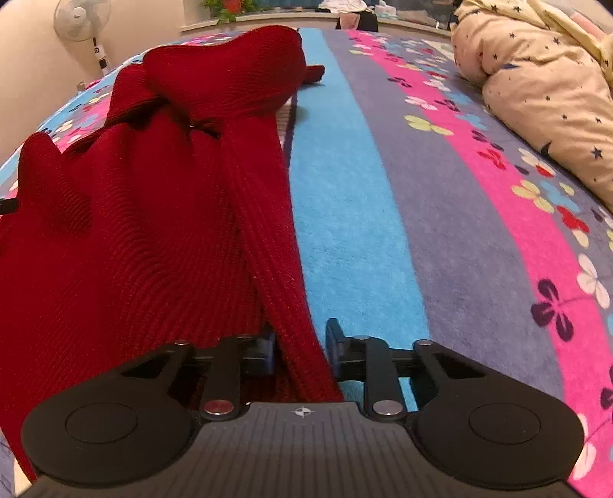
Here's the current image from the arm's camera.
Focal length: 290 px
measured distance the point at 381,234 to the garment near 153,229 ... 17.6 centimetres
depth reading for the garment near 153,229 ... 18.2 centimetres
the point at 381,234 compared to the point at 536,158, nearer ... the point at 381,234
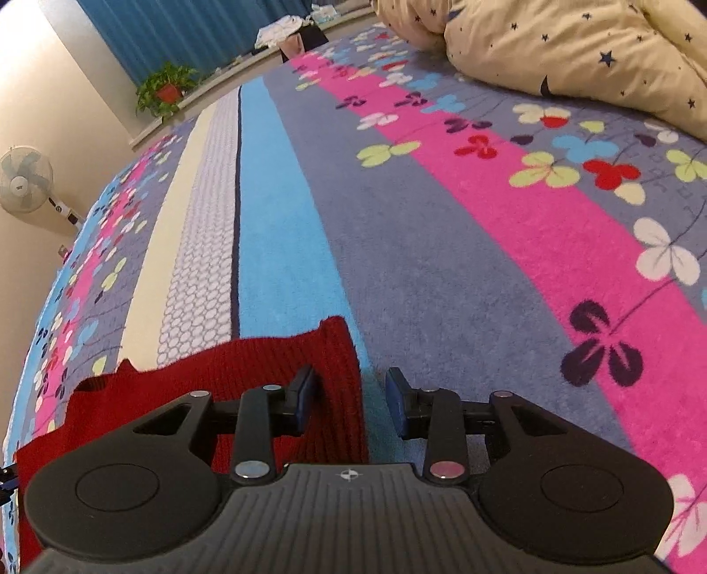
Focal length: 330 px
measured distance the point at 494,247 to the potted plant near 166,91 ... 213.8 centimetres
depth reading for the potted plant near 166,91 ... 150.3 centimetres
the point at 556,179 compared to the point at 152,280, nearer ... the point at 556,179
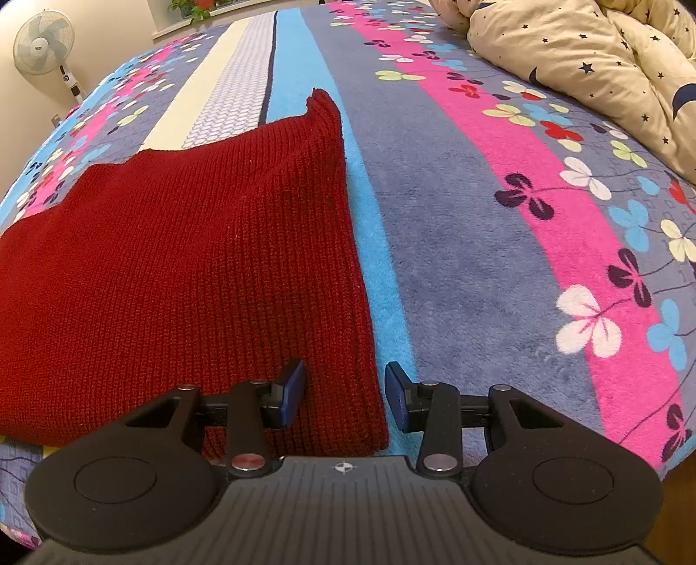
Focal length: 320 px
measured distance the point at 175,66 to the point at 470,83 ... 79.5 centimetres
depth reading for the point at 167,165 ... 26.6 centimetres
the point at 566,393 compared to the point at 275,491, nearer ... the point at 275,491
